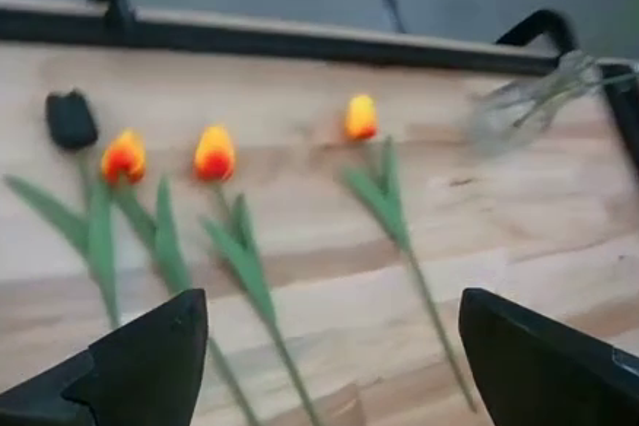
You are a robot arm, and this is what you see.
If horizontal pixel positions are counted from the image's right edge, is the long leaf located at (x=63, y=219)'s value larger or smaller than the gripper's?

larger

If grasping right here misses the long leaf, was the gripper too far to the right or left in the camera view?

right

